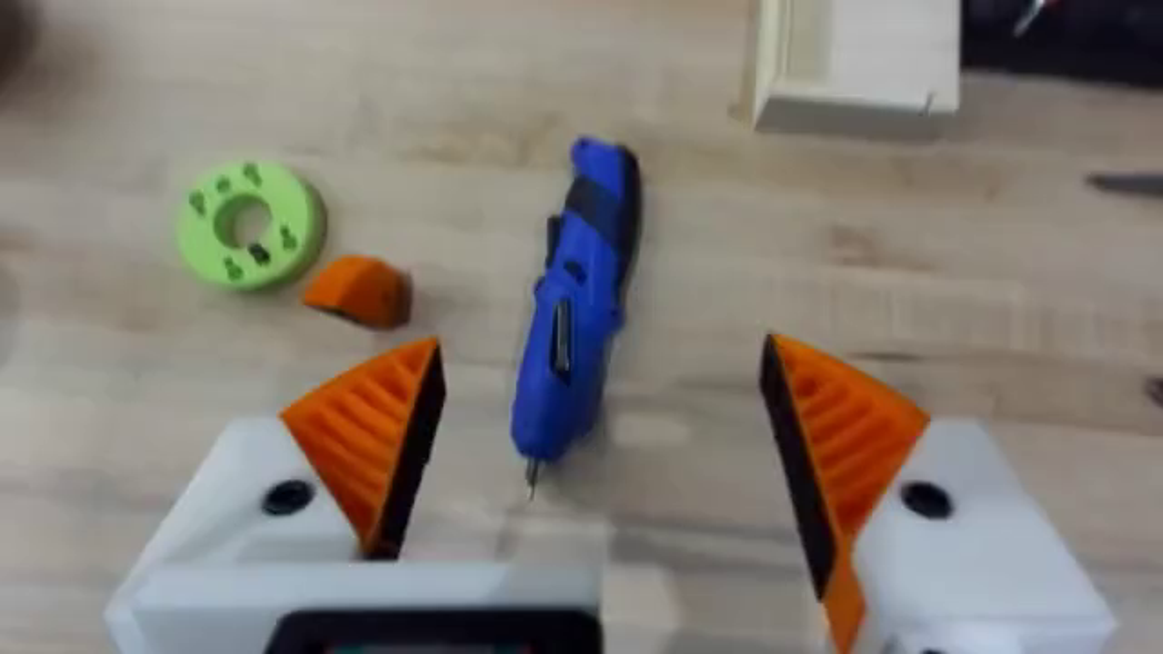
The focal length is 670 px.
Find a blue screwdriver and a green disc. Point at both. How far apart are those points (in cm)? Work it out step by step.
Blue screwdriver: at (578, 291), depth ≈ 38.9 cm
Green disc: at (244, 266), depth ≈ 41.8 cm
Offset in the image plane ≈ 21.1 cm
Depth offset = 41.8 - 38.9 = 2.9 cm
Total distance = √(offset in the image plane² + depth offset²) = √(21.1² + 2.9²) = 21.3 cm
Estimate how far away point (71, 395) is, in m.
0.428
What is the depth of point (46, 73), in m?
0.469
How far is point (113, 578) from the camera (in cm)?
41.1
